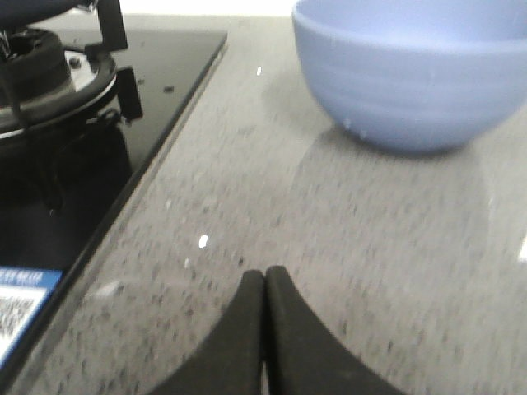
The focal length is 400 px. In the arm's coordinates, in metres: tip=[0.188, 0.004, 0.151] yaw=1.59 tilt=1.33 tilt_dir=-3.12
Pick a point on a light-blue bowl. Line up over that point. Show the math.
Light-blue bowl: at (417, 76)
Going straight down, the gripper lands at: (272, 367)
Error right in the image ~ 0.070 m
Error up in the image ~ 0.097 m
Image right, in the arm's axes = (cos(yaw), sin(yaw)) = (cos(1.59), sin(1.59)) = (-0.019, 1.000)
Image up, in the arm's axes = (-sin(yaw), cos(yaw)) = (-1.000, -0.019)
Move = error right * image right + error up * image up = 0.070 * (-0.019, 1.000) + 0.097 * (-1.000, -0.019) = (-0.098, 0.068) m
New position = tip + move = (0.188, 0.004) + (-0.098, 0.068) = (0.090, 0.072) m
Distance to move = sqrt((-0.098)**2 + 0.068**2) = 0.119 m
Already lined up (within 0.02 m)? 0.119 >= 0.02, so no
